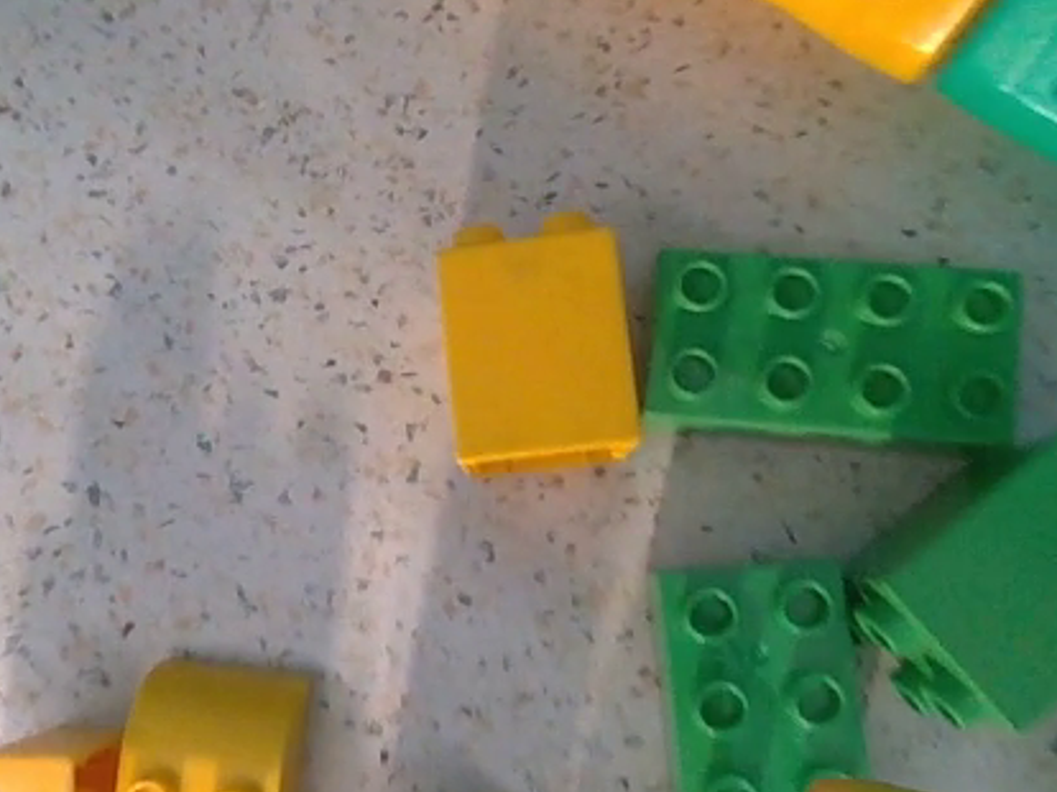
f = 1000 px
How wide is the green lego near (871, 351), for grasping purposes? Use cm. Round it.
approx. 3 cm

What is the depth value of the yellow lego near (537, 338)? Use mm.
approx. 173 mm

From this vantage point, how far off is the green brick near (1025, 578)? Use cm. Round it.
approx. 16 cm

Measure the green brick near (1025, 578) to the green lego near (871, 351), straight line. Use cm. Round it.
approx. 5 cm

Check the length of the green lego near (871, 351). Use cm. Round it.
approx. 6 cm

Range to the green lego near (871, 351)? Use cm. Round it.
approx. 18 cm

